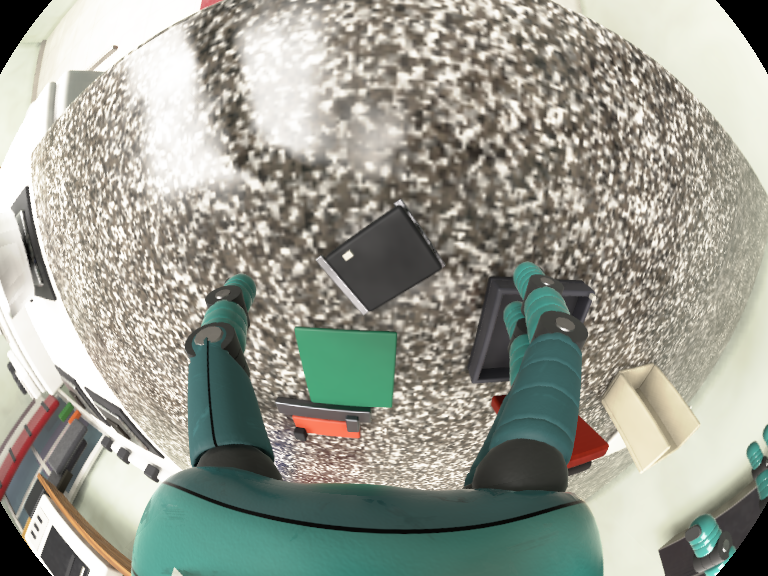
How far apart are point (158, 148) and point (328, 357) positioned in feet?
0.744

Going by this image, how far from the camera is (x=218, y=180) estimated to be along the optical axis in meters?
0.150

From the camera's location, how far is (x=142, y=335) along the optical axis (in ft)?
0.740

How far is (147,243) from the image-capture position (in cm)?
17.1

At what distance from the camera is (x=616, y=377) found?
229 millimetres

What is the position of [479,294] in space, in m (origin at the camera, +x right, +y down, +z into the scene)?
(0.070, 0.005, 0.185)

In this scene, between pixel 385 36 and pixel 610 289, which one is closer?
pixel 385 36

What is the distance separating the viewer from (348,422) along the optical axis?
238 millimetres

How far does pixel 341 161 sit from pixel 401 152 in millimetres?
36

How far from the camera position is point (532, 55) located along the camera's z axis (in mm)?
104

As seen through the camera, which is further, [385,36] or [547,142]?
[547,142]

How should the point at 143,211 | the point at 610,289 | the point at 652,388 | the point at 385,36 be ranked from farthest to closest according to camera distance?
1. the point at 652,388
2. the point at 610,289
3. the point at 143,211
4. the point at 385,36

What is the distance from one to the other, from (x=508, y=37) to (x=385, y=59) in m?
0.082

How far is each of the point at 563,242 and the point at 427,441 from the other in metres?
0.261

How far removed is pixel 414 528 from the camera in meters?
0.023

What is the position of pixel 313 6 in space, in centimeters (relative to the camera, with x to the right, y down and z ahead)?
(-4.4, -17.7, 9.4)

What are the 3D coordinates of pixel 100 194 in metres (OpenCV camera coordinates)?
(-0.289, -0.095, 0.145)

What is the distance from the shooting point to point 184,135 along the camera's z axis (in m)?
0.132

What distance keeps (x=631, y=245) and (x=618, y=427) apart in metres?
0.222

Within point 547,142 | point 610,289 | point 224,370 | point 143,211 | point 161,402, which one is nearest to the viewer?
point 224,370

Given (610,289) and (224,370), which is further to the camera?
(610,289)

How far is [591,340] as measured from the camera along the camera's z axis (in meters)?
0.205

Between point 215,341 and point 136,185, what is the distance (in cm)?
20.5
